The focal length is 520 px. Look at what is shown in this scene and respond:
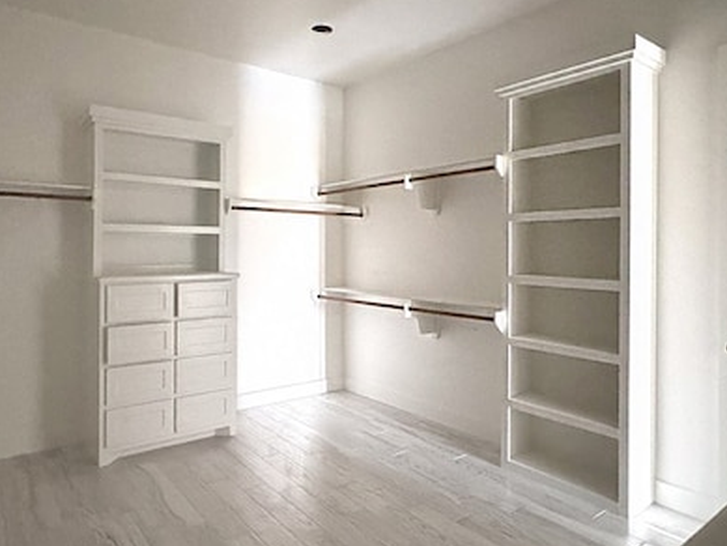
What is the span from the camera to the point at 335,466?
2.89 metres

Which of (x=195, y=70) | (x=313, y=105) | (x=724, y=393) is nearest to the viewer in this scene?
(x=724, y=393)

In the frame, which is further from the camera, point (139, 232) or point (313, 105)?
point (313, 105)

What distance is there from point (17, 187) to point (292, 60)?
2.00 m

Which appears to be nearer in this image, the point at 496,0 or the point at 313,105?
the point at 496,0

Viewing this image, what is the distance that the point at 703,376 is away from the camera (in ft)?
7.98

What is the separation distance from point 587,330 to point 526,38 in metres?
1.67

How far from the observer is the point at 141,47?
3.19 metres

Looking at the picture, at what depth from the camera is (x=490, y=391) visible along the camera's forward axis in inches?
130

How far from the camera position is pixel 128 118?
2.94m

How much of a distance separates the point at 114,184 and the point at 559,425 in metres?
2.96

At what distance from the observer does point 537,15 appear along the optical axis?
298cm

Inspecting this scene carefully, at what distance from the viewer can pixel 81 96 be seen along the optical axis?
9.74ft

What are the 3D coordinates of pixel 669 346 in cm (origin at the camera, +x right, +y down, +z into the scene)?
(141, 34, 254)

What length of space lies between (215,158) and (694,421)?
9.93ft

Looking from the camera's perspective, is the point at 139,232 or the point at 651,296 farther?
the point at 139,232

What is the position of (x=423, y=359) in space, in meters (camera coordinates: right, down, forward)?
(0.41, 0.61, 3.70)

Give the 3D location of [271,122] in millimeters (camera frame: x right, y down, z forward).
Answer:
(-706, -1144, 3857)

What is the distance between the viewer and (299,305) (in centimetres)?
407

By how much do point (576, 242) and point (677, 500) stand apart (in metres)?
1.28

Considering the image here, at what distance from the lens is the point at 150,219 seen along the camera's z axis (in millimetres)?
3262

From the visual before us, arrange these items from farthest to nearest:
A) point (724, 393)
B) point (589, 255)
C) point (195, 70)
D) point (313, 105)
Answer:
1. point (313, 105)
2. point (195, 70)
3. point (589, 255)
4. point (724, 393)

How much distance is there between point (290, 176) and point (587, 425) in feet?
8.58
